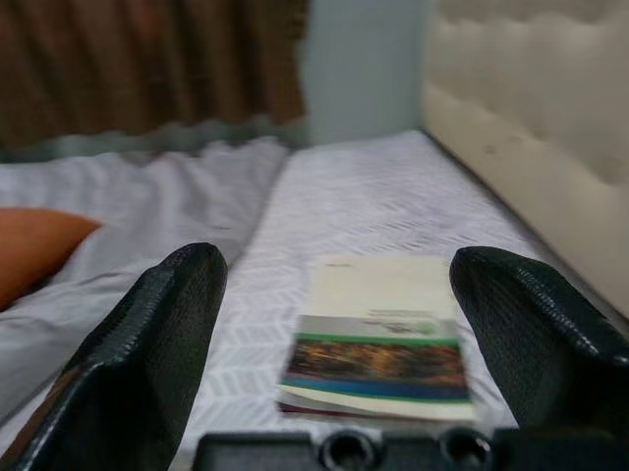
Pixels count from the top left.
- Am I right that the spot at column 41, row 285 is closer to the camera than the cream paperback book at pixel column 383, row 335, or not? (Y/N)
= N
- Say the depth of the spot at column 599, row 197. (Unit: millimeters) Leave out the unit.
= 442
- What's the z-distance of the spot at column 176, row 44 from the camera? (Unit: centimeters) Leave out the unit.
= 101.2
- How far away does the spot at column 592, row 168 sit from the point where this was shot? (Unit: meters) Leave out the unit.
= 0.453
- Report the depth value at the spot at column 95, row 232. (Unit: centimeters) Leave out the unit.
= 78.5
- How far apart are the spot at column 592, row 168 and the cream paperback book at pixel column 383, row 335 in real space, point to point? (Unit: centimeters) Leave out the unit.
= 30.8
